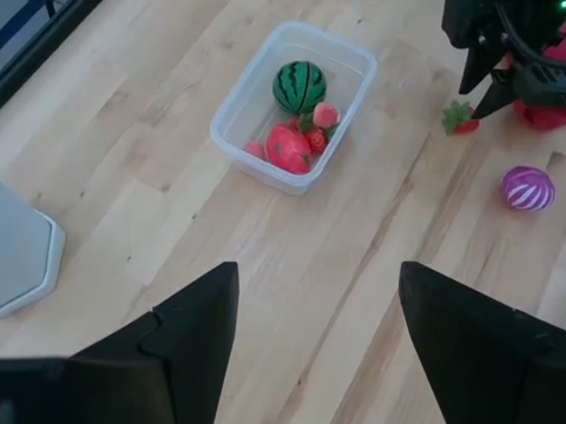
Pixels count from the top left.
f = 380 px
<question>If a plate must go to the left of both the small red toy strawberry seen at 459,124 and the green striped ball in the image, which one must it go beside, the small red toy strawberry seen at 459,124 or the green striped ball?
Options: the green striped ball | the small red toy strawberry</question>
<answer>the green striped ball</answer>
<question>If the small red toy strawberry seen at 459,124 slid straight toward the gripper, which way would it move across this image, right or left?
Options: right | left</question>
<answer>left</answer>
